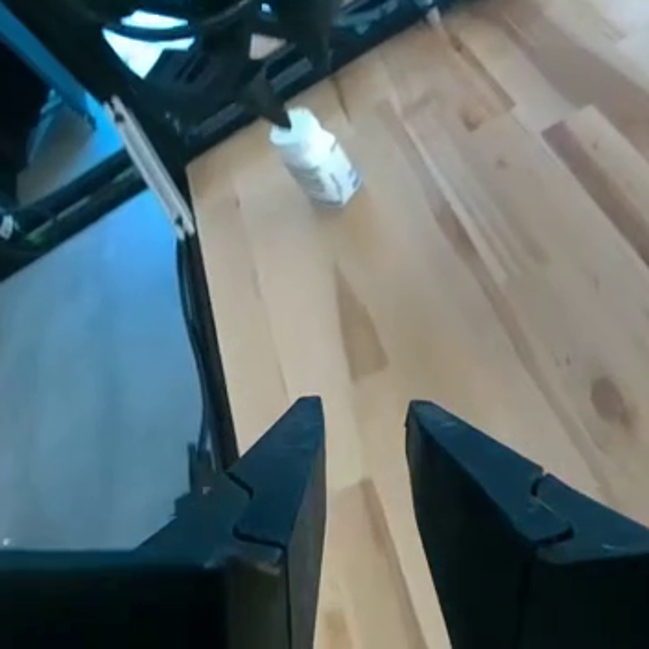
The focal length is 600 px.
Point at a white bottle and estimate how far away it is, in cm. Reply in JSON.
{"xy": [316, 161], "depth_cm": 49.2}
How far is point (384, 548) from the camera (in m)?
0.377
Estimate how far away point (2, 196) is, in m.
2.641
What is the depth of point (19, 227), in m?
0.737
